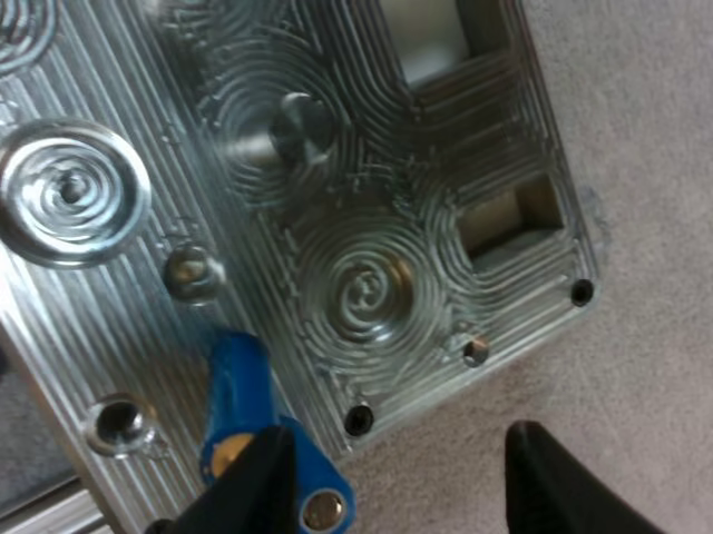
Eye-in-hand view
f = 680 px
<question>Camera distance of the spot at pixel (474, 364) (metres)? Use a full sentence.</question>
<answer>The depth of the spot at pixel (474, 364) is 0.237 m.</answer>
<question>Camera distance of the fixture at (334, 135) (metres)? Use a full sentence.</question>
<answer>The depth of the fixture at (334, 135) is 0.206 m.</answer>
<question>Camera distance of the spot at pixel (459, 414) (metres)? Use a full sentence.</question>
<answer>The depth of the spot at pixel (459, 414) is 0.306 m.</answer>
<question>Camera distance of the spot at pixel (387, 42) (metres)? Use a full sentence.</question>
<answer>The depth of the spot at pixel (387, 42) is 0.208 m.</answer>
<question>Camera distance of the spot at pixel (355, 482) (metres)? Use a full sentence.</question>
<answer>The depth of the spot at pixel (355, 482) is 0.291 m.</answer>
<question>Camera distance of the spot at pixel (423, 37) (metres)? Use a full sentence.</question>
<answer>The depth of the spot at pixel (423, 37) is 0.236 m.</answer>
